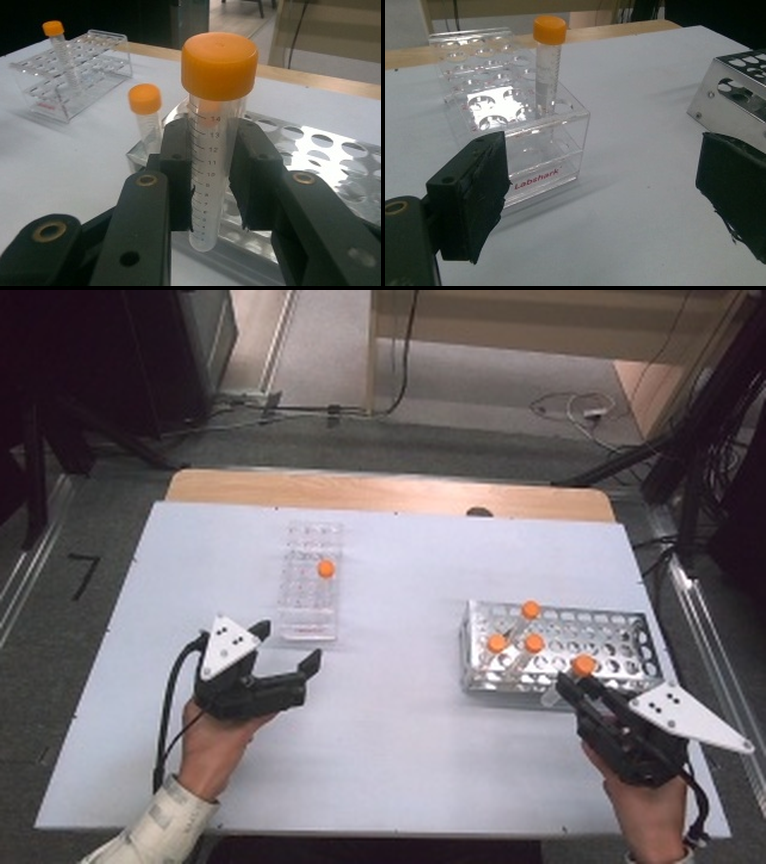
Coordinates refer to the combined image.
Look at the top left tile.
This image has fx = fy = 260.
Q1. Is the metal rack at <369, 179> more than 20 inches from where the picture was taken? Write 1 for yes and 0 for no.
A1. 0

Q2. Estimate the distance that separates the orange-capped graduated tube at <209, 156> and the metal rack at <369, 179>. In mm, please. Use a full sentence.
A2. The orange-capped graduated tube at <209, 156> and the metal rack at <369, 179> sit about 151 millimeters from each other.

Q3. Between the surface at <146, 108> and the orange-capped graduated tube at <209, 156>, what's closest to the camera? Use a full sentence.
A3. For the surface at <146, 108> versus the orange-capped graduated tube at <209, 156>, closer to the camera is the orange-capped graduated tube at <209, 156>.

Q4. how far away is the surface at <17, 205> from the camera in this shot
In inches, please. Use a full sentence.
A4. The camera sees the surface at <17, 205> at a depth of 10.0 inches.

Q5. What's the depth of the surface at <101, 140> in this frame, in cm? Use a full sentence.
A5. The surface at <101, 140> lies at roughly 33.0 centimeters from the camera.

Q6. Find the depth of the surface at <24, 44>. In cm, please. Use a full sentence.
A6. The estimated depth of the surface at <24, 44> from the camera is 107.0 centimeters.

